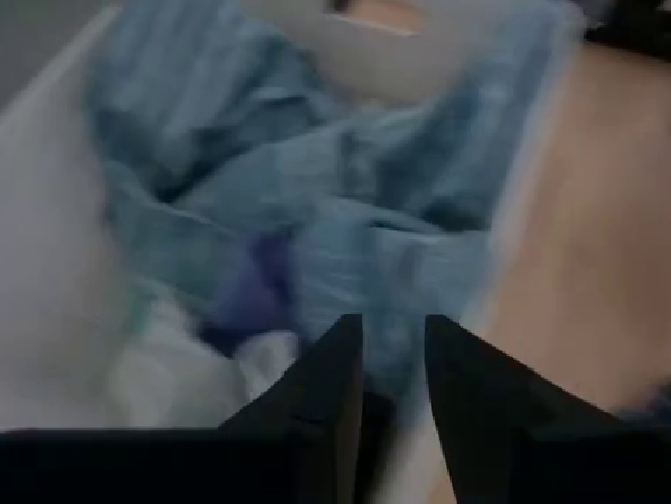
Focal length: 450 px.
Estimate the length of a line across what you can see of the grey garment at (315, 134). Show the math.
Physical span ≈ 26.1 cm
Edges: (102, 50), (493, 205)
Span in pixels = sqrt((493 - 102)^2 + (205 - 50)^2) = 421 px
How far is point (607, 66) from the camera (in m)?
0.560
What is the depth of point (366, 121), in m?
0.332
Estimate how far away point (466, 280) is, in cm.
23.9
